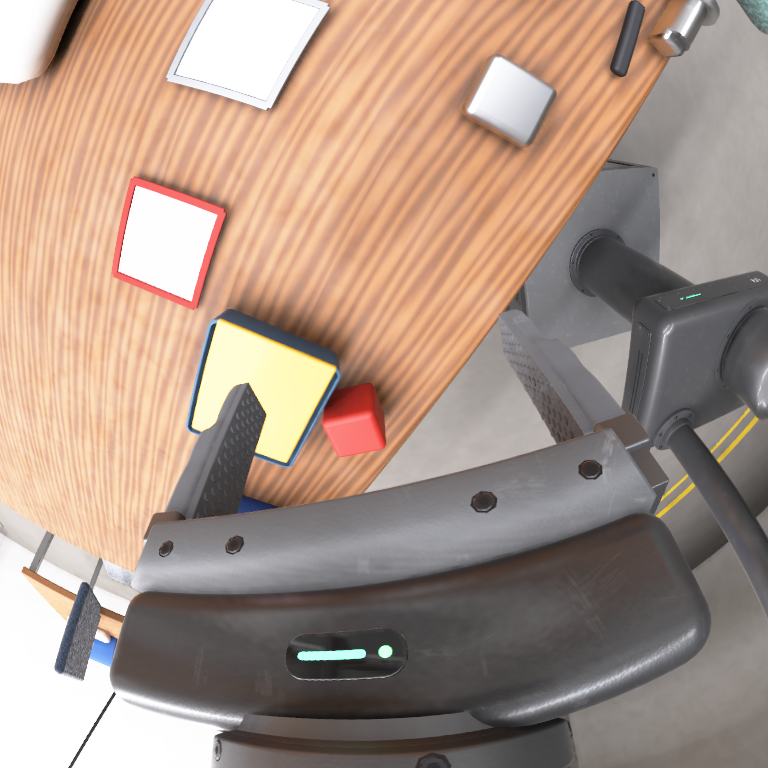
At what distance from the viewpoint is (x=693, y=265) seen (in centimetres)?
111.2

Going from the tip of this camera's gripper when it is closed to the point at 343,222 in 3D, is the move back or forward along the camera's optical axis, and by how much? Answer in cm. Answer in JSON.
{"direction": "forward", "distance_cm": 11.1}

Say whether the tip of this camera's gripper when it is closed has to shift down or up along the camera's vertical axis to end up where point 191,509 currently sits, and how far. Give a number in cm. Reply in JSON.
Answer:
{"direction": "down", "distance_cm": 4.6}

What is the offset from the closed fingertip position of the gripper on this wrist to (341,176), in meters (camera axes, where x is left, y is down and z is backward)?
(0.028, -0.149, -0.089)

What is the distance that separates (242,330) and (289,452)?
0.448 ft

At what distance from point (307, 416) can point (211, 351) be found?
103 millimetres

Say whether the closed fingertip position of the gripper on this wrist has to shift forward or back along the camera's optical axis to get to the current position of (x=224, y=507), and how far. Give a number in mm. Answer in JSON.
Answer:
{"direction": "back", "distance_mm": 42}

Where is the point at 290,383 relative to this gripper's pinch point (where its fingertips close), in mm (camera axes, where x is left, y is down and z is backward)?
(74, 7, -146)

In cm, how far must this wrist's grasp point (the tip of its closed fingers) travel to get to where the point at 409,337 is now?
17.9

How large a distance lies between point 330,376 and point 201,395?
4.84 inches

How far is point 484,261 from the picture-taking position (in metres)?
0.288

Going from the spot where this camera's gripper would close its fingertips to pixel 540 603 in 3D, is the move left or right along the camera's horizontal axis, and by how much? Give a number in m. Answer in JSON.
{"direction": "right", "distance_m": 0.026}

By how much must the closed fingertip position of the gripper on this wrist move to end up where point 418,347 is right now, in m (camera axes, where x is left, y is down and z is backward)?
(-0.036, -0.026, -0.180)

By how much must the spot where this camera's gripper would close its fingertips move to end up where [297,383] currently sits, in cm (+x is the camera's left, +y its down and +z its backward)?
(6.8, 0.7, -14.7)

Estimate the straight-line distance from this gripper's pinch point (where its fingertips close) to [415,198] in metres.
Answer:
0.172

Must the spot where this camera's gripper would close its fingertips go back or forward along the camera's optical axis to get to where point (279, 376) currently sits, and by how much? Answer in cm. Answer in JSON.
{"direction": "forward", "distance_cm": 14.2}

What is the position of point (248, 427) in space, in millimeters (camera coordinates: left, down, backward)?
(57, 18, -145)

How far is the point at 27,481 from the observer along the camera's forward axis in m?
0.457

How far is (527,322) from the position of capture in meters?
0.129

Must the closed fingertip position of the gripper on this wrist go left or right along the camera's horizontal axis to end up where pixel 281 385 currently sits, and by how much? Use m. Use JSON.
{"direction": "left", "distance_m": 0.083}
